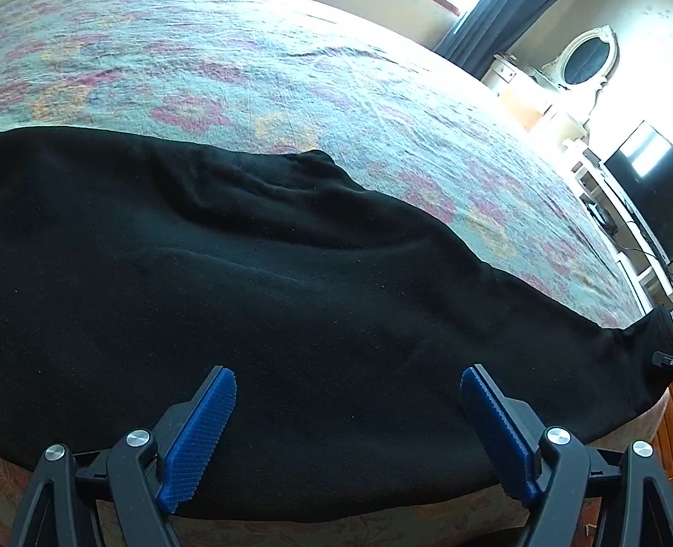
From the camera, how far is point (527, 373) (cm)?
22.3 centimetres
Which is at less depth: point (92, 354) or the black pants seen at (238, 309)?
point (92, 354)
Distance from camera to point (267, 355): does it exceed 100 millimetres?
yes
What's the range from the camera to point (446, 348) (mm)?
199 millimetres
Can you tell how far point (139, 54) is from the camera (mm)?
301 millimetres
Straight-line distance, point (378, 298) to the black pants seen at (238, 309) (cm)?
8.6 centimetres
